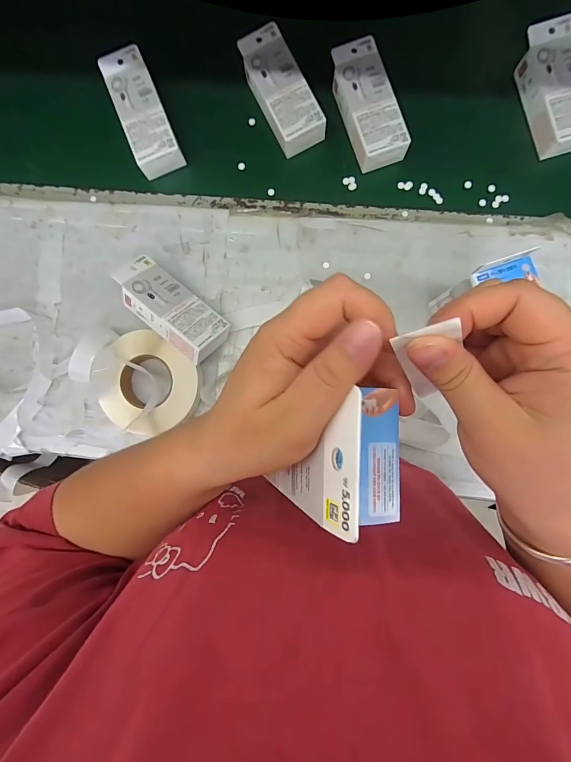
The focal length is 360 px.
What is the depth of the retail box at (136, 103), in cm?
57.3
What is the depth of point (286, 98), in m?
0.541
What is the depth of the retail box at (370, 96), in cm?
55.7
